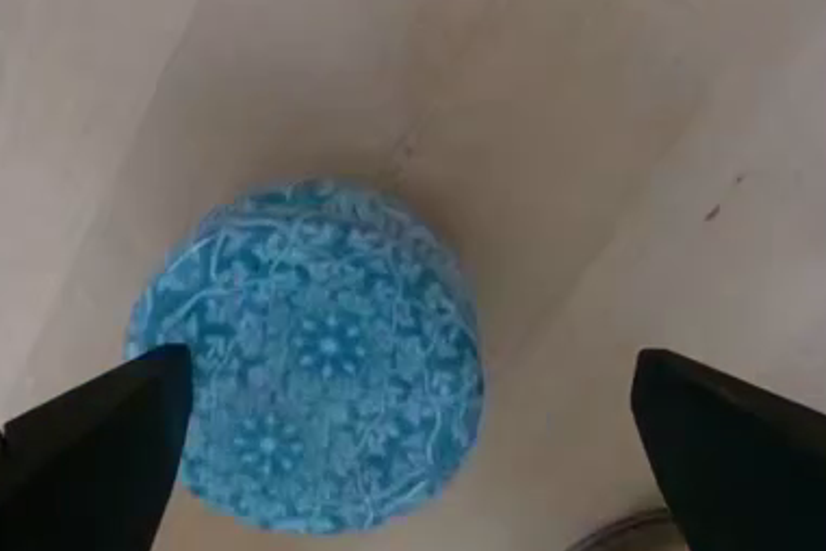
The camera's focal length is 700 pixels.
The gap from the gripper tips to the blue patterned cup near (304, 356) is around 1.9cm.
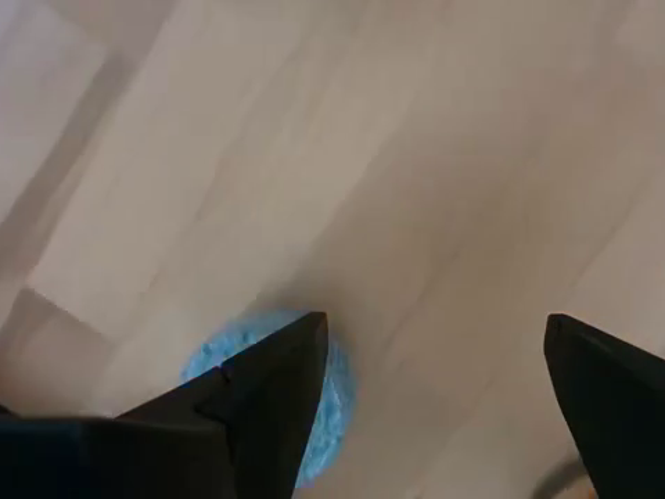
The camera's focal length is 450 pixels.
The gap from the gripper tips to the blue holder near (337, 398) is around 7.2cm.
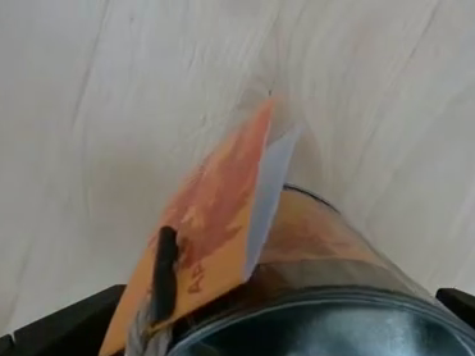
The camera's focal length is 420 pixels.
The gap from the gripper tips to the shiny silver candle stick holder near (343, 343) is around 3.8cm.
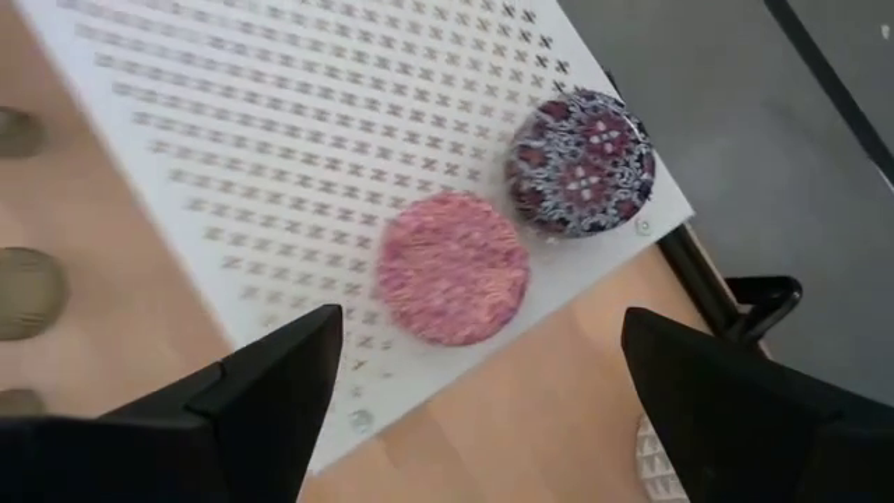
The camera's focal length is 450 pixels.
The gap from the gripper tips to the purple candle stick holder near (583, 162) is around 10.7cm.
